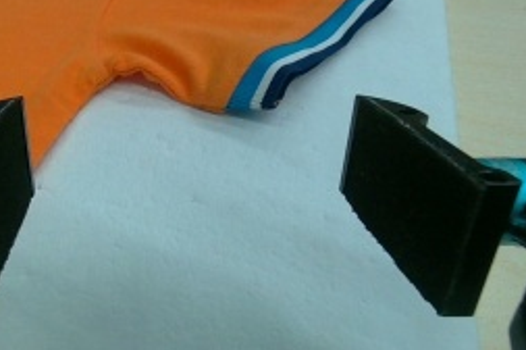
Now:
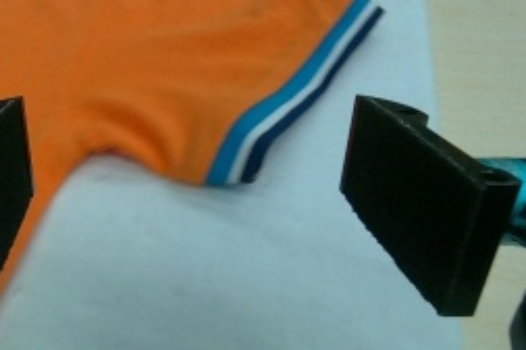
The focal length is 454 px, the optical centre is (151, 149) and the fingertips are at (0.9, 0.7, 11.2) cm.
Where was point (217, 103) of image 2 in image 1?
[240, 44]
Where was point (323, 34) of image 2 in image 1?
out of view
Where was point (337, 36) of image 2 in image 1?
[359, 0]
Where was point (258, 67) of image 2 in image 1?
[281, 21]
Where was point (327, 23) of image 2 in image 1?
out of view
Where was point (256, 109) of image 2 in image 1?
[279, 49]
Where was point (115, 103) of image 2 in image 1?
[142, 38]
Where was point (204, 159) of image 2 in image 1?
[227, 85]
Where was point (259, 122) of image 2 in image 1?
[282, 57]
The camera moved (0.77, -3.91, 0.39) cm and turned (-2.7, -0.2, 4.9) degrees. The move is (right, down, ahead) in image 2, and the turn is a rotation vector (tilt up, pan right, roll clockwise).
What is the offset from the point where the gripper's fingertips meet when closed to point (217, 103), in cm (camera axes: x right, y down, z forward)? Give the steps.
Same point in image 1: (240, 44)
Lens distortion: small
With the camera's turn undone = (240, 44) rotated by (2.7, 0.2, -4.9) degrees = (232, 14)
Parallax in y = 14 − 103 = -89 px
Pixels from centre = 14 − 149 = -135 px
Depth = (focal length × move down − pixels from centre × move ahead) / parallax = (454 × (-3.91) − (-135) × 0.39) / (-89) = (-1775.14 − (-52.65)) / (-89) = -1722.49 / (-89) = 19.4 cm
Right of the camera = (x − centre x) × depth / focal length = (217 − 151) × 19.4 / 454 = 2.8 cm
Down from the camera = (y − centre y) × depth / focal length = (103 − 149) × 19.4 / 454 = -2.0 cm
Offset = (right, down, depth) − fingertips = (2.8, -2.0, 19.4) − (0.9, 0.7, 11.2) = (1.9, -2.7, 8.2) cm
Between the fingers? no
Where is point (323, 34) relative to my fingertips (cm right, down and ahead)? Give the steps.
Same point in image 1: out of view, so can't triangulate
Depth ≈ 21.9 cm
Right of the camera = (x − centre x) × depth / focal length = (323 − 151) × 21.9 / 454 = 8.3 cm
Down from the camera = (y − centre y) × depth / focal length = (34 − 149) × 21.9 / 454 = -5.5 cm
Offset = (right, down, depth) − fingertips = (8.3, -5.5, 21.9) − (0.9, 0.7, 11.2) = (7.4, -6.2, 10.7) cm
Between the fingers? no
